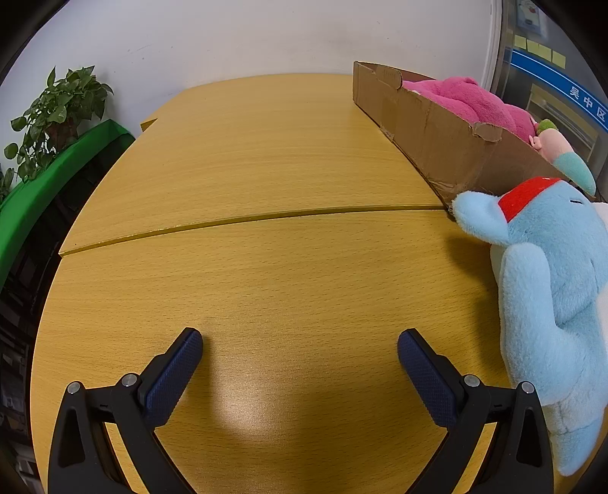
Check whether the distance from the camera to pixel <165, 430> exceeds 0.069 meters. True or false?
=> True
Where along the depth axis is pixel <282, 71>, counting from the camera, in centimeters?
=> 64.7 centimeters
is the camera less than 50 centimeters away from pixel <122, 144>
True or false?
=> False
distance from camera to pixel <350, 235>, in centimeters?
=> 16.7 centimeters
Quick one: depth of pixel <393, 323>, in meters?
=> 0.127 meters
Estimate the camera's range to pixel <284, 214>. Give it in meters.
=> 0.176 meters
